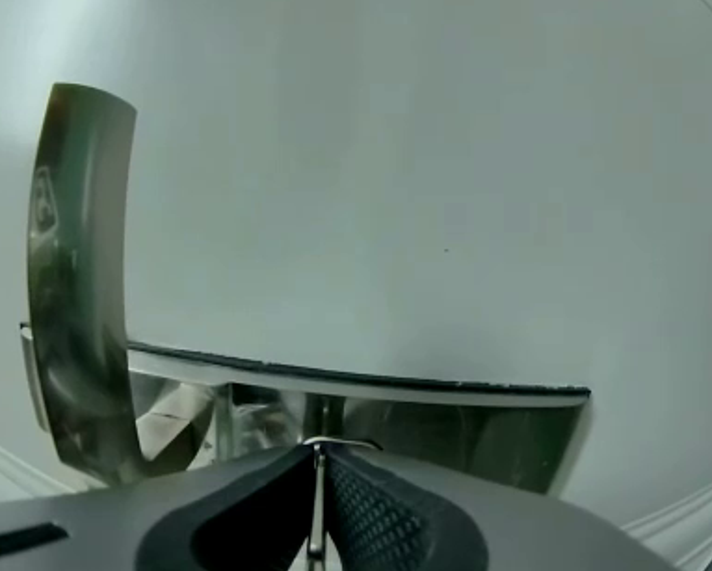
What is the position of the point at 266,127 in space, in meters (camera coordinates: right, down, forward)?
(-0.037, -0.068, 0.110)

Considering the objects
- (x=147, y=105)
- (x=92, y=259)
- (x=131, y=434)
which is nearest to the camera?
(x=92, y=259)

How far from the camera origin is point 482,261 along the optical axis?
0.118m

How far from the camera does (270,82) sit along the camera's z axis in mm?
108

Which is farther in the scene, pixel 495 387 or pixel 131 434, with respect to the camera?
pixel 495 387

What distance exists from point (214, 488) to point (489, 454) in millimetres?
136

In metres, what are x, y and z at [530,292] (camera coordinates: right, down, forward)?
(0.080, 0.002, 0.120)

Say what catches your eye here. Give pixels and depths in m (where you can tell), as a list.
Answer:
- key (316, 531)
- lever handle (84, 274): 0.058 m

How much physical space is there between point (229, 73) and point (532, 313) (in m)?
0.177

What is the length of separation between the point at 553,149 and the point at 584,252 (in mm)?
51

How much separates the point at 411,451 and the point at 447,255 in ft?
0.311

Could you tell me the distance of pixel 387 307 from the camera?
0.117m

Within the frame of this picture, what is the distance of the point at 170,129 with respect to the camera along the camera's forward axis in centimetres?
10.6

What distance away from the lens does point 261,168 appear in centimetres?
11.1

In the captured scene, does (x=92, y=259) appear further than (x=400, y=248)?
No

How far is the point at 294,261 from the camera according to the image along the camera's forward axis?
0.373ft

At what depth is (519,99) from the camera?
0.115 m

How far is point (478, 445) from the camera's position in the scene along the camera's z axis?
4.98 inches
